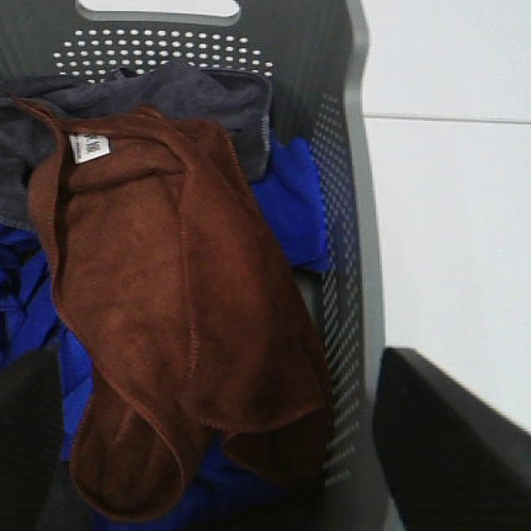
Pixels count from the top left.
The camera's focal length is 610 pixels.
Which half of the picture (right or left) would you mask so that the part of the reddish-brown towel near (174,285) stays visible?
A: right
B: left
A
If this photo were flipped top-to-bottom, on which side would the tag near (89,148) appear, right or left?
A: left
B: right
A
